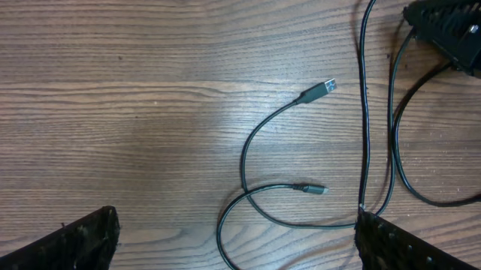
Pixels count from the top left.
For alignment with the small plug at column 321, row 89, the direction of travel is right.
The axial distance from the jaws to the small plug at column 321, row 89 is 0.194 metres.
